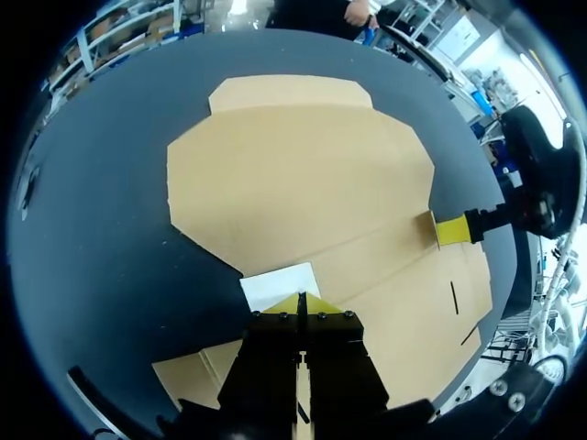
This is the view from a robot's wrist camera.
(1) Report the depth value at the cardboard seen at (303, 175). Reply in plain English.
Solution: The estimated depth of the cardboard seen at (303, 175) from the camera is 14.7 cm.
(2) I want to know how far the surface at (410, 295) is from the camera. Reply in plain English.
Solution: The camera is separated from the surface at (410, 295) by 14.5 cm.
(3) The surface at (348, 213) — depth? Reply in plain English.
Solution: In this image, the depth of the surface at (348, 213) is roughly 14.8 cm.
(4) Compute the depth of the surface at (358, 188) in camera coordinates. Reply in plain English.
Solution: Looking through the camera, the surface at (358, 188) is about 15.7 cm away.
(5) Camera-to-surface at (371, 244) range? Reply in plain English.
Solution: In this image, the depth of the surface at (371, 244) is roughly 14.7 cm.
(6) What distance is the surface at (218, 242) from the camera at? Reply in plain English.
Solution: The distance from the camera to the surface at (218, 242) is 11.7 cm.
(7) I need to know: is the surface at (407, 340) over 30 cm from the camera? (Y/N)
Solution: N
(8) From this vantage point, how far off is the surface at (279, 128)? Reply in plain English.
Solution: The surface at (279, 128) sits 15.3 cm from the camera.
